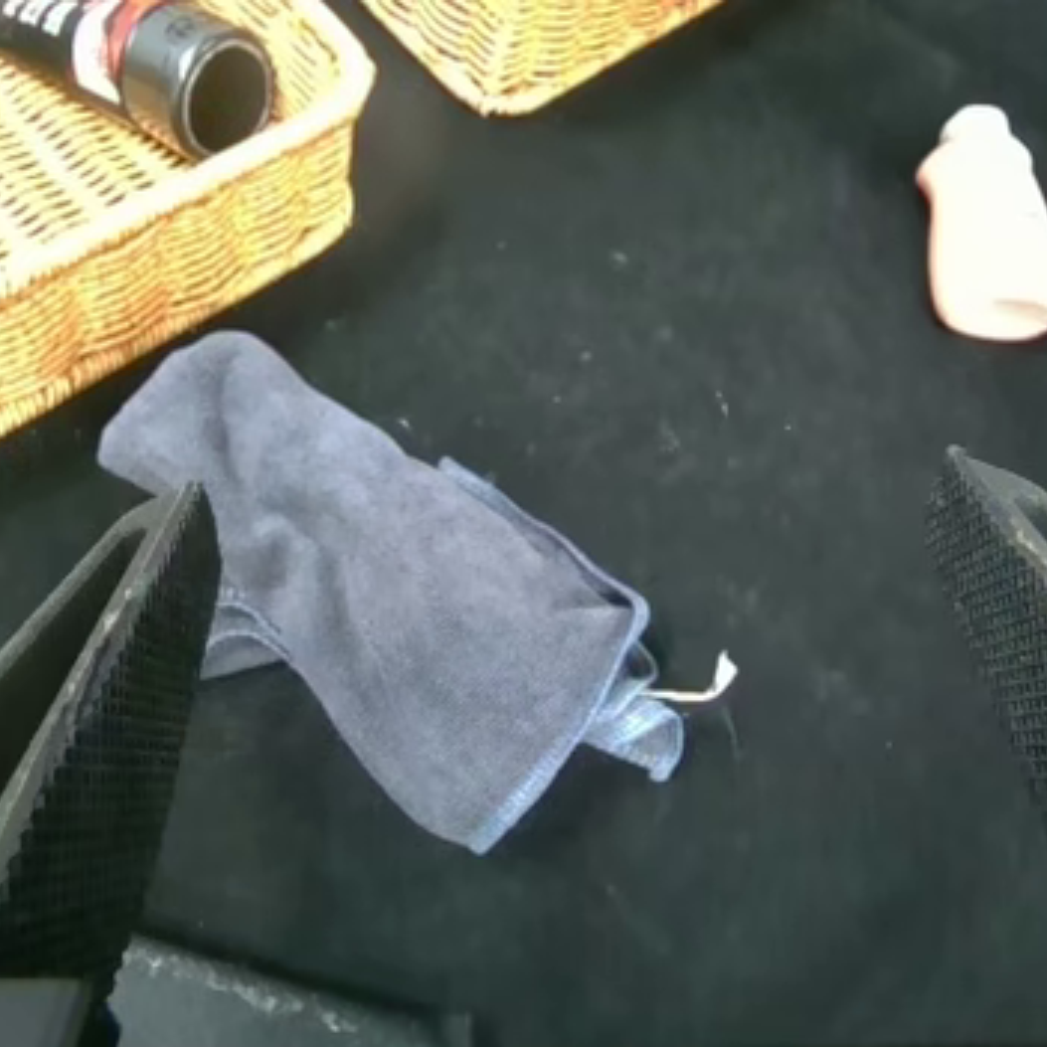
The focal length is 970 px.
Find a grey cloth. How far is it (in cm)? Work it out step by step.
Position in the image: (457, 630)
Edges: (117, 418), (579, 741)
Apparent span = sqrt((579 - 117)**2 + (741 - 418)**2) = 564 px
Real span ~ 16.0 cm
Distance = focal length * real span / apparent span = 970 * 16.0 / 564 = 27.5 cm
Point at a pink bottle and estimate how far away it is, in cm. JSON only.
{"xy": [1000, 278], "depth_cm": 38.8}
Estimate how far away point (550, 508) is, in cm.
33.9
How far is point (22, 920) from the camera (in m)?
0.07
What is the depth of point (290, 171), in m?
0.31
